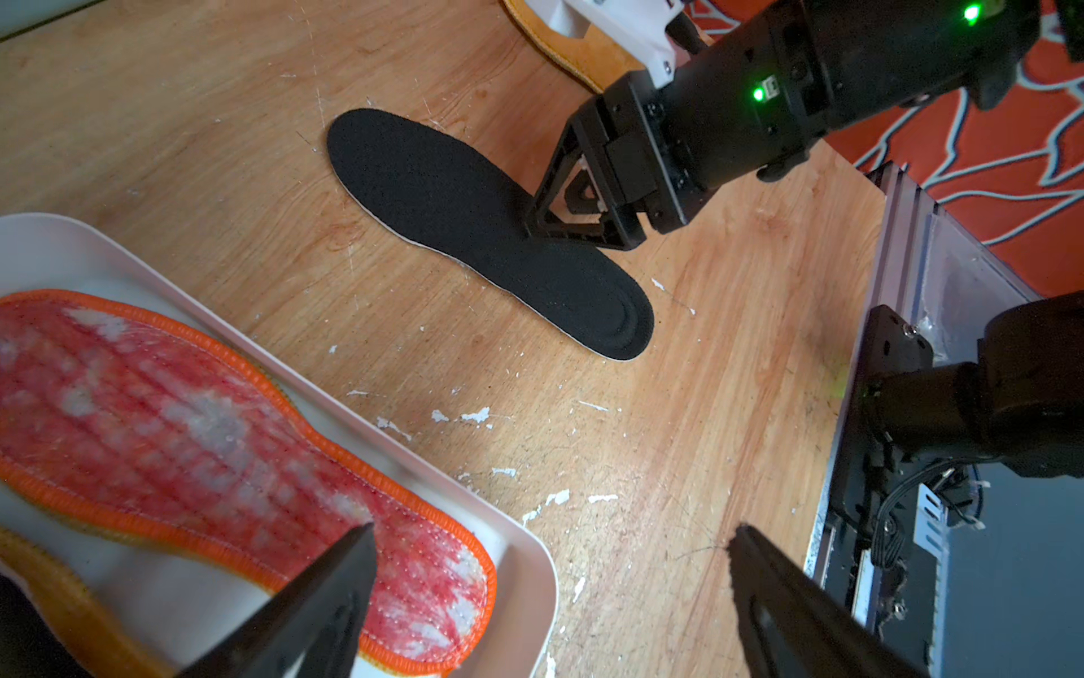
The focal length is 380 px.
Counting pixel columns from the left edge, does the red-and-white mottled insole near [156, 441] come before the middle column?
yes
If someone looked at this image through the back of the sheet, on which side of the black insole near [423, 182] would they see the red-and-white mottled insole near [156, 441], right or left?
right
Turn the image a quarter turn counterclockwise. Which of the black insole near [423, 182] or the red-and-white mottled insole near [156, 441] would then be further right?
the red-and-white mottled insole
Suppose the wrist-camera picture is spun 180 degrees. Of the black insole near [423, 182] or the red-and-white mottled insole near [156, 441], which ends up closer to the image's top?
the red-and-white mottled insole
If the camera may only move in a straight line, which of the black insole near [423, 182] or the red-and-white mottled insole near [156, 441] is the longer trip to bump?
the black insole
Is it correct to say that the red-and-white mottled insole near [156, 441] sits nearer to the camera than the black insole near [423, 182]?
yes
